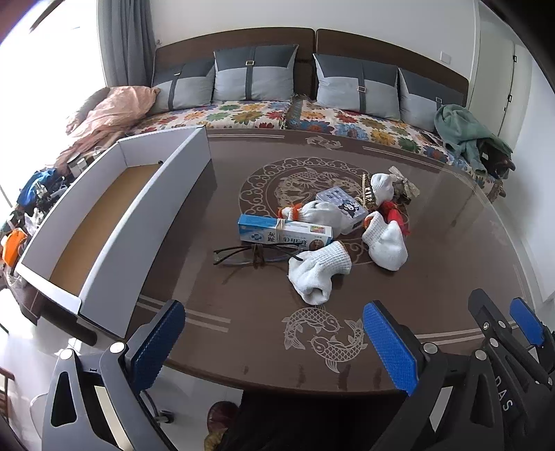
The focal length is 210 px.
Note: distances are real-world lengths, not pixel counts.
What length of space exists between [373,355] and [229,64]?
1.628m

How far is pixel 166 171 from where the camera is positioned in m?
0.334

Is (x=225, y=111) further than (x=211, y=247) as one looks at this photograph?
Yes

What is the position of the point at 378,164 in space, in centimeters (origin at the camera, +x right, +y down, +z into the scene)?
(30.4, -21.6, 52.6)

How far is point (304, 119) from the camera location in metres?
0.921

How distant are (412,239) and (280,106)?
3.492 ft

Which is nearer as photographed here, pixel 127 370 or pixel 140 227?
pixel 127 370

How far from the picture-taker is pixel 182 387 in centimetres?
73.0

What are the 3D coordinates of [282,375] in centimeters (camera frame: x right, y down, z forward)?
(1.4, 16.3, 22.2)

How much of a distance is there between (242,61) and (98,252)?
4.592 feet

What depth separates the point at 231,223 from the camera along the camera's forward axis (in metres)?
0.381

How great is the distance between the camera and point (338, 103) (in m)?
1.075

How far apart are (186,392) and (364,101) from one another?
5.961ft

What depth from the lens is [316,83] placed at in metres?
1.134

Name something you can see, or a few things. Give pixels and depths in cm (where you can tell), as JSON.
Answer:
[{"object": "small printed pack", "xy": [343, 205]}, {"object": "blue-and-white toothpaste box", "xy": [284, 234], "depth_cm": 31.7}, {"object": "open white cardboard box", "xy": [114, 222]}, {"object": "brown table", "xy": [242, 312], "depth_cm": 27.7}]

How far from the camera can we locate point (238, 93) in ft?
3.788

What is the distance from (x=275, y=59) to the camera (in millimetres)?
1002

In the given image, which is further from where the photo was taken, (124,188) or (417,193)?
(124,188)
